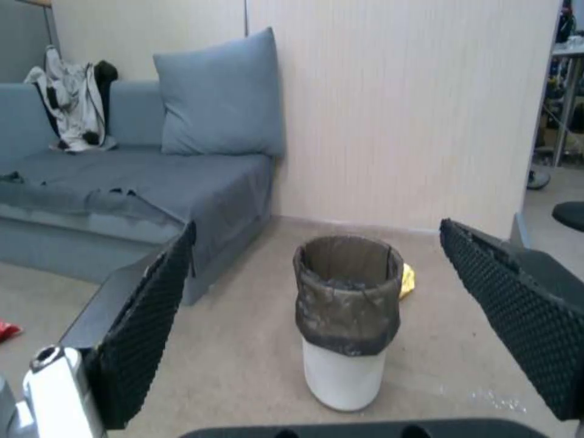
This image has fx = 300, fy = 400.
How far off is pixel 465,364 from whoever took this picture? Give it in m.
0.814 m
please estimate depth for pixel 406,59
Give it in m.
1.344 m
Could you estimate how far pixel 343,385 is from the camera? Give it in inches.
26.9 in
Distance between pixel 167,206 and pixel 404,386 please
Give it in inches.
29.5 in
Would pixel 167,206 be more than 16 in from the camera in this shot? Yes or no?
yes
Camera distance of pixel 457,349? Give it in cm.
86.2 cm
